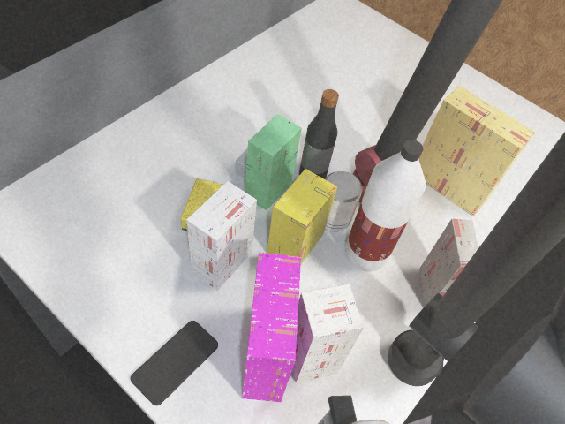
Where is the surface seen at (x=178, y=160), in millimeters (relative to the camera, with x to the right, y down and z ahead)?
(-221, -110, 1122)

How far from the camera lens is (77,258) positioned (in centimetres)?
96.9

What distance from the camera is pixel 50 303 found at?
3.005ft

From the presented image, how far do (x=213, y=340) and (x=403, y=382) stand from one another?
331 mm

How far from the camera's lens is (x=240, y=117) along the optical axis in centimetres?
121.0

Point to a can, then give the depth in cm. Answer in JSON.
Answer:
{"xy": [343, 200], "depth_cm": 96.7}

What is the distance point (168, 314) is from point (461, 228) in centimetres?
52.4

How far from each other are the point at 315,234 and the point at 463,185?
0.342 metres

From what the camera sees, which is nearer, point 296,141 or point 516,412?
point 516,412

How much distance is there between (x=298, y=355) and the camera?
0.823 metres

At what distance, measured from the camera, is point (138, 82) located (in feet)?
3.768

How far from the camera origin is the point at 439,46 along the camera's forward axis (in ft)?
2.501

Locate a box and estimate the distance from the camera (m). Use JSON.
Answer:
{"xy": [222, 234], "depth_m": 0.822}

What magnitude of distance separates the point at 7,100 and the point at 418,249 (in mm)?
813

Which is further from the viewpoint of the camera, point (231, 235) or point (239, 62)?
point (239, 62)

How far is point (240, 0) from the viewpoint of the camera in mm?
1244

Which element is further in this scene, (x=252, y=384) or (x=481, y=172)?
(x=481, y=172)

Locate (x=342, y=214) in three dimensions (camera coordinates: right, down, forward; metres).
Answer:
(0.114, 0.004, 1.000)

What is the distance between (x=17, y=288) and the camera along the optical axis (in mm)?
1263
